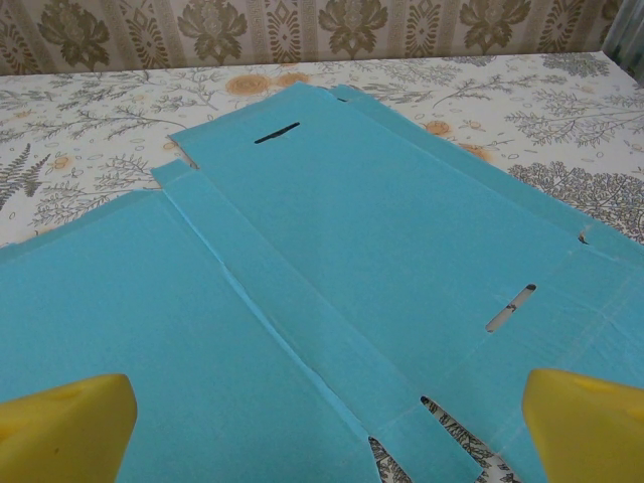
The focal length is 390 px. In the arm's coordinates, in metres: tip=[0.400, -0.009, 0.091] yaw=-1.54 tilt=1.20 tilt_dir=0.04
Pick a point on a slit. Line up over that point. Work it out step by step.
Slit: pixel (499, 319)
Where the gripper would land: (336, 472)
Error right in the picture ~ 0.082 m
Error up in the picture ~ 0.064 m
Picture right, in the arm's axes = (cos(yaw), sin(yaw)) = (cos(-1.54), sin(-1.54)) = (0.031, -1.000)
Picture up, in the arm's axes = (-sin(yaw), cos(yaw)) = (1.000, 0.031)
Move = error right * picture right + error up * picture up = 0.082 * (0.031, -1.000) + 0.064 * (1.000, 0.031) = (0.067, -0.080) m
Goal = tip + move = (0.400, -0.009) + (0.067, -0.080) = (0.467, -0.089) m
Length of the move = sqrt(0.067**2 + (-0.080)**2) = 0.104 m
Lined up before the move (within 0.02 m)? 0.104 >= 0.02, so no
